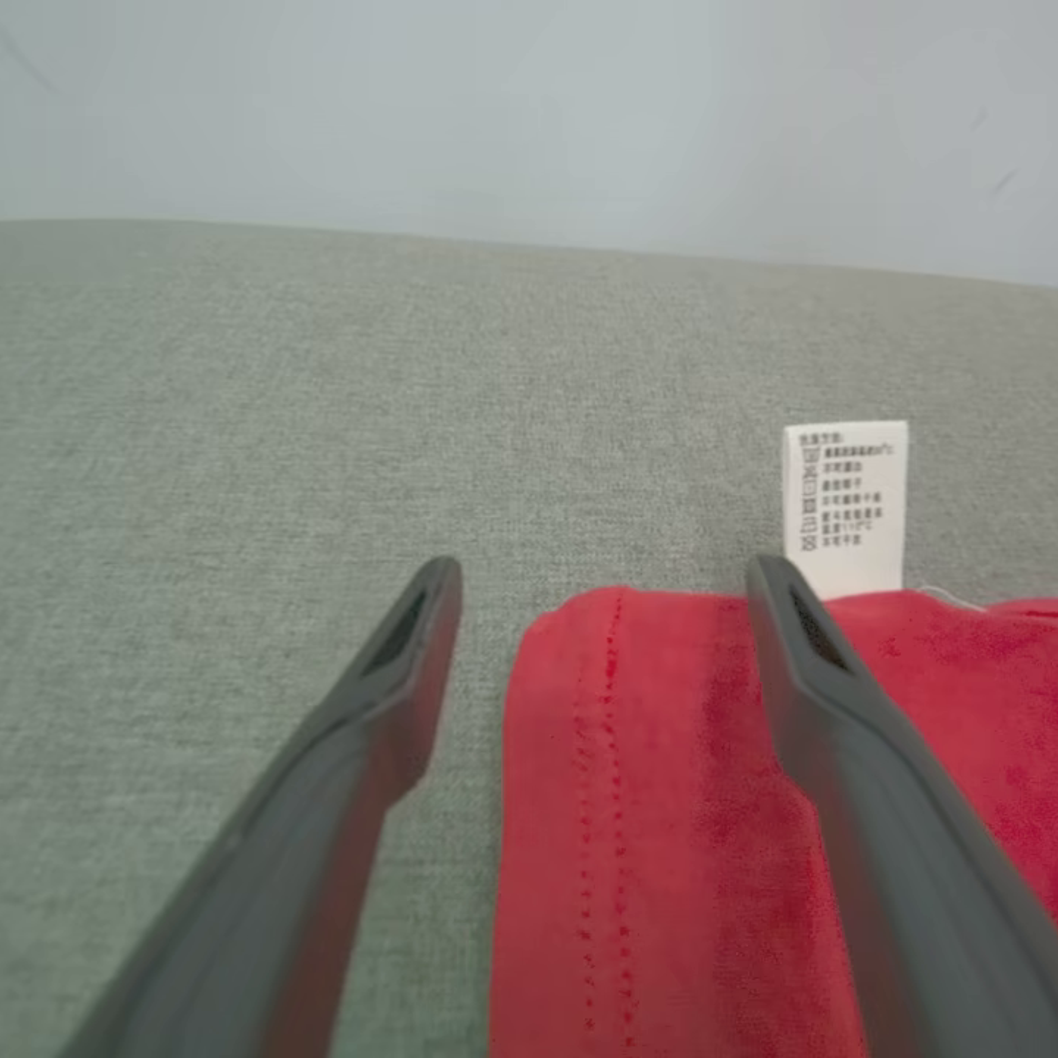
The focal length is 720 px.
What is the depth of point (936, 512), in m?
0.18
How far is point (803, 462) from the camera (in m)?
0.12
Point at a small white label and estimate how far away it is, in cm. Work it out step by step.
Pixel: (847, 457)
Edges: (845, 423), (845, 594)
Apparent span = 594 - 423 = 171 px
Real span ≈ 3.2 cm
Depth = focal length * real span / apparent span = 720 * 3.2 / 171 = 13.5 cm
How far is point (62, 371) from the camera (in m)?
0.19
